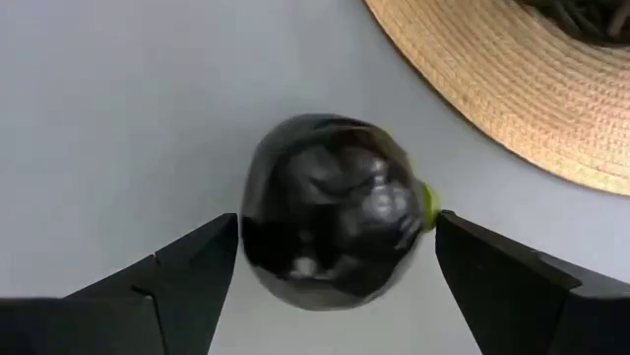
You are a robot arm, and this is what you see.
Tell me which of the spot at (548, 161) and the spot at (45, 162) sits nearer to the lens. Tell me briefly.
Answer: The nearer one is the spot at (45, 162).
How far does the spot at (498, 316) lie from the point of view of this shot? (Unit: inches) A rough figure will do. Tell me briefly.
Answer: About 3 inches.
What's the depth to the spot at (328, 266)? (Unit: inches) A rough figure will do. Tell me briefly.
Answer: It's about 3 inches away.
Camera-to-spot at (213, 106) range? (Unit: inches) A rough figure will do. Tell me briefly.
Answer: About 5 inches from the camera.
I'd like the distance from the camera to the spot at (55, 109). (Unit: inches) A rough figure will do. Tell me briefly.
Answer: 5 inches.
